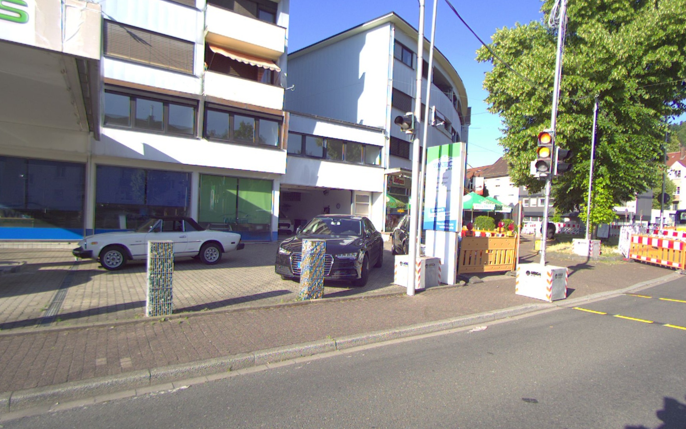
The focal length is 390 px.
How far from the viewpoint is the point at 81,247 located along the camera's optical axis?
893 cm

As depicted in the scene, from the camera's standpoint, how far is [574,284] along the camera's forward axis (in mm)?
9227

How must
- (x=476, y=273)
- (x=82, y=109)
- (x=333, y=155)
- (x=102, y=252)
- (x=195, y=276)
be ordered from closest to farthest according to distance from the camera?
(x=195, y=276), (x=102, y=252), (x=476, y=273), (x=82, y=109), (x=333, y=155)

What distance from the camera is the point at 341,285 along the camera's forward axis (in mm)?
7916

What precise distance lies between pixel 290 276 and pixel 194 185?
383 inches

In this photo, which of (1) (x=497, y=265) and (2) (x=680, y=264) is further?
(2) (x=680, y=264)

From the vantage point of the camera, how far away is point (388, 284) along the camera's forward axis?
807 centimetres

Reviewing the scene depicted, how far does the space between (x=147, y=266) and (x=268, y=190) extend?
13.2m

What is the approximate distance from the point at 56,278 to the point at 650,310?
11.2m

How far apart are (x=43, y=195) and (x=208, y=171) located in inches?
226

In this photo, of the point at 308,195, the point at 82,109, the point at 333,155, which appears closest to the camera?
the point at 82,109

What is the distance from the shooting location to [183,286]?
23.8 ft

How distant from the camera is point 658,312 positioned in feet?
21.6

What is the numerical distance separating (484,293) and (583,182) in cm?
1244

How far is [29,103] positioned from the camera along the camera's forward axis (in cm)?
1036

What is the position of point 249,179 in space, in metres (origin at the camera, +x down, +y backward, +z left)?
(-1.55, -17.70, 4.28)

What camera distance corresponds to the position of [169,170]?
52.0 feet

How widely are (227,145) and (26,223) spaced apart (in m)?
7.59

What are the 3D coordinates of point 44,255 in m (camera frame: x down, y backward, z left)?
(1.12, -11.08, 8.58)

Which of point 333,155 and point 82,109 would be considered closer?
point 82,109

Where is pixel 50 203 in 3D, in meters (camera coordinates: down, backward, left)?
(-0.37, -13.81, 10.45)

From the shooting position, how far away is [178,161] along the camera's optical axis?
1595 cm

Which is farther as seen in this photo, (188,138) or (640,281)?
(188,138)
